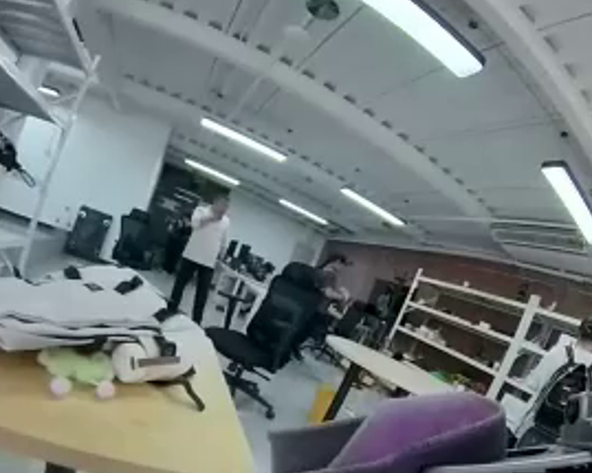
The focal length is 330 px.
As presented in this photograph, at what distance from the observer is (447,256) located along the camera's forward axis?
5.41m

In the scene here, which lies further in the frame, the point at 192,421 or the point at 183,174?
the point at 183,174

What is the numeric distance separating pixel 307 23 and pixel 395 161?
2.43 metres

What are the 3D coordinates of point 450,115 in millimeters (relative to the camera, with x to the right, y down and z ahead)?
(1392, -1118, 3035)

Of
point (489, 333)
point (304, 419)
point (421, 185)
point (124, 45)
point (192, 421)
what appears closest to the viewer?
point (192, 421)

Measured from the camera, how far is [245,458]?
0.41 meters

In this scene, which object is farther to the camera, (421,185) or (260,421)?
(421,185)

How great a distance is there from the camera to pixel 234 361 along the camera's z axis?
2.23 metres

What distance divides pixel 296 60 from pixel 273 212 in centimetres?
288.8

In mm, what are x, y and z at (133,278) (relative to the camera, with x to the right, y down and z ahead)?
(-377, 87, 716)

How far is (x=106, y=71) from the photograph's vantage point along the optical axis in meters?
4.10

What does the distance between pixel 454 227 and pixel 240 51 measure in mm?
3951

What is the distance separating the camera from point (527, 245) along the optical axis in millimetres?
4078

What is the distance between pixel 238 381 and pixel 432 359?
350.0 centimetres

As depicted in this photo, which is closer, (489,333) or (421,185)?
(489,333)

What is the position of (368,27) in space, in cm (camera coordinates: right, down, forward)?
(56.8, -155.0, 243.0)

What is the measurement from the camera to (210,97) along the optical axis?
4486 mm

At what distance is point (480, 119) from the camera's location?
287.3cm

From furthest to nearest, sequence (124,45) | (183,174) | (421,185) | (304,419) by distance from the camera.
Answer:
1. (183,174)
2. (421,185)
3. (124,45)
4. (304,419)

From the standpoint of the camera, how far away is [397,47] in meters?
2.52

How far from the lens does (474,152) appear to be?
3.41m

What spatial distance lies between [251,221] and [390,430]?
5.50 metres

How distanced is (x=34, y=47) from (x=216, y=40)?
1.62 metres
